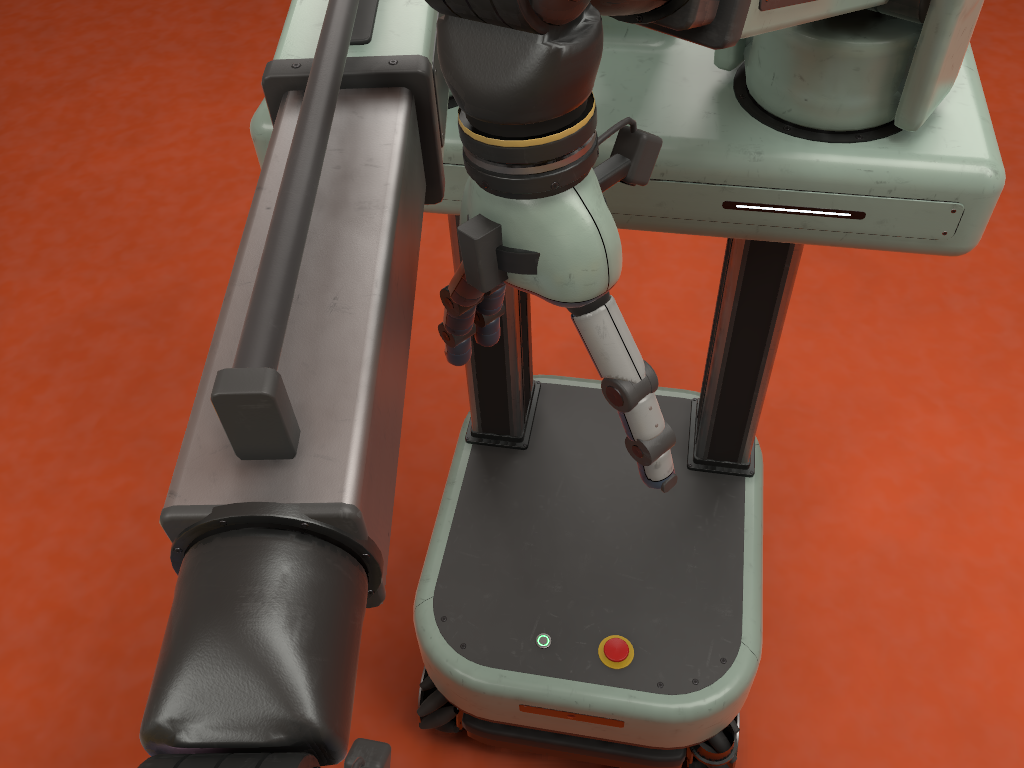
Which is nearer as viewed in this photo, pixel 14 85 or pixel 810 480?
pixel 810 480

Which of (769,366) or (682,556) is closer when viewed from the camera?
(769,366)

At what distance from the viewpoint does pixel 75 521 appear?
1722 mm

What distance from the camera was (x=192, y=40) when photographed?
2885 millimetres

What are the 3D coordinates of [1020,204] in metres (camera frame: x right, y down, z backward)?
(1.211, -0.428, -2.211)

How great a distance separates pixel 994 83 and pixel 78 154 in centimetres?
250.5

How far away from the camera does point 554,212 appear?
400 mm

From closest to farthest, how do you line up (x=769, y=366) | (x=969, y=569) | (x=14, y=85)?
(x=769, y=366)
(x=969, y=569)
(x=14, y=85)

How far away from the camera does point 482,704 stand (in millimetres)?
1255

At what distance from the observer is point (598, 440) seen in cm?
147.1

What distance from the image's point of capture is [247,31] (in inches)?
114.53

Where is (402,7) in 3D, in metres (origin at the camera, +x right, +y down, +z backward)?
(-0.062, -0.212, -0.523)

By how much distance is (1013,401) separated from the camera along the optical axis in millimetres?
1820

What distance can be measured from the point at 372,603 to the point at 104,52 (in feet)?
9.777

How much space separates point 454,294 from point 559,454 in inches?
38.41

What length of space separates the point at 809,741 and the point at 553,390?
66.8 cm

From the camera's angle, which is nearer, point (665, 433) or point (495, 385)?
point (665, 433)

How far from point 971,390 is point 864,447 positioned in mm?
278

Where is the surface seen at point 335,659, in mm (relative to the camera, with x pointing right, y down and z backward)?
(-58, 90, -304)

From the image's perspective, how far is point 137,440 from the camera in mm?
1843

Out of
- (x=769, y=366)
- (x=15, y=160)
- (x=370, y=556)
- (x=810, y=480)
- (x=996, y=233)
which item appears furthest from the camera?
(x=15, y=160)

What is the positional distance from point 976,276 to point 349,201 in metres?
1.975

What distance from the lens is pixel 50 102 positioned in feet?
8.796
